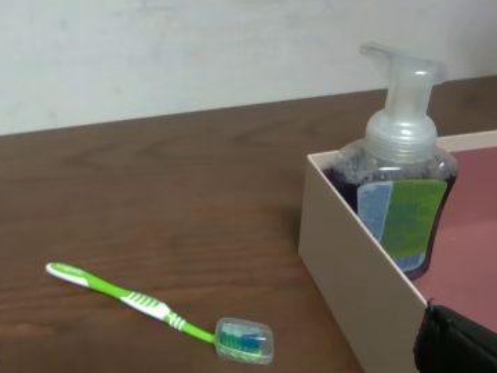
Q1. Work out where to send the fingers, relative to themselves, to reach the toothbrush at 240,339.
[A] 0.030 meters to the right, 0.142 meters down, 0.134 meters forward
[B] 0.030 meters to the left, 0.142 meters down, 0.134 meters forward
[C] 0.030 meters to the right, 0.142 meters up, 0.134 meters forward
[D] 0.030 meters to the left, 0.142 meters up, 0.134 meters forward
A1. A

